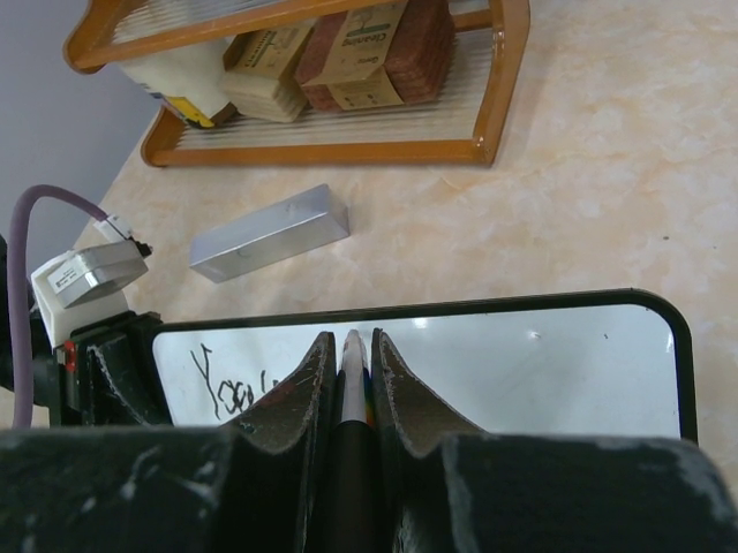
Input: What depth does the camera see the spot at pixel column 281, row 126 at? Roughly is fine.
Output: Approximately 547 millimeters.
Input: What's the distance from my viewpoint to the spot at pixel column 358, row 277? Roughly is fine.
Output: Roughly 422 millimeters.
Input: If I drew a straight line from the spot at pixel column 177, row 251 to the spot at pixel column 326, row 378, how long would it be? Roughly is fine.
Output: ~506 millimeters
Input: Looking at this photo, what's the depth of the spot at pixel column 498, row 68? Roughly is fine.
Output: Close to 394 millimeters.
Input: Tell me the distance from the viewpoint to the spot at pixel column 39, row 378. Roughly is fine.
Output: 293 millimeters or so.
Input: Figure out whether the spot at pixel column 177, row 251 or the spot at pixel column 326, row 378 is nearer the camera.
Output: The spot at pixel column 326, row 378 is closer.
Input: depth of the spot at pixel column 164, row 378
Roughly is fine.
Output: The depth is 296 millimeters.
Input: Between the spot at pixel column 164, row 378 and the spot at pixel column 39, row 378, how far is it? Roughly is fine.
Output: Roughly 81 millimeters.
